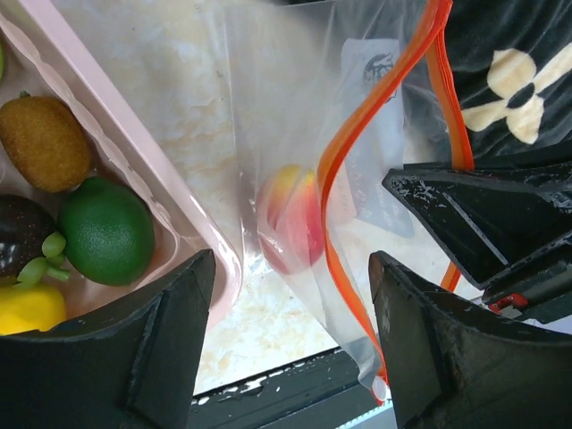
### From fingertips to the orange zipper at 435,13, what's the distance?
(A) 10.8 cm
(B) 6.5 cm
A

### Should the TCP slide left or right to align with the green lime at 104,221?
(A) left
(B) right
A

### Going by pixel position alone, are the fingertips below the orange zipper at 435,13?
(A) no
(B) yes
B

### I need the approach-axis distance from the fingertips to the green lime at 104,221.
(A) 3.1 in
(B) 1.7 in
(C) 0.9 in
A

